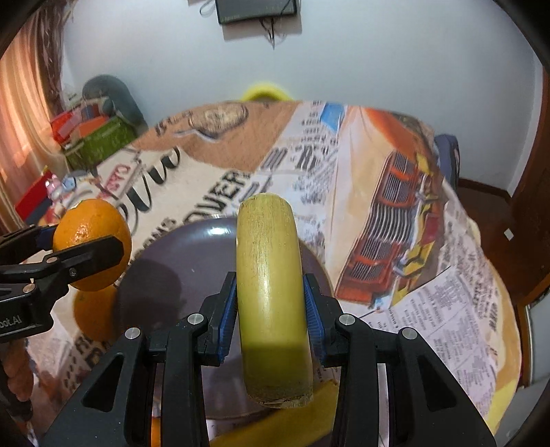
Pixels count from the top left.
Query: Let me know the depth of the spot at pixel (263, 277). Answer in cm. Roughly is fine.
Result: 10 centimeters.
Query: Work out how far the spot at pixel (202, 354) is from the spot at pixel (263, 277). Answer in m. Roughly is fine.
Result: 0.05 meters.
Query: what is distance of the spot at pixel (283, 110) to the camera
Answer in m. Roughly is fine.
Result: 0.42 meters.
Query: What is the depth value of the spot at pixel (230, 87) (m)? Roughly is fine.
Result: 1.01 meters.
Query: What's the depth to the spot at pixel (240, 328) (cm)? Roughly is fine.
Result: 9 centimeters.
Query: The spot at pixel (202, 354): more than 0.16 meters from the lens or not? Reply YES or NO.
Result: NO.
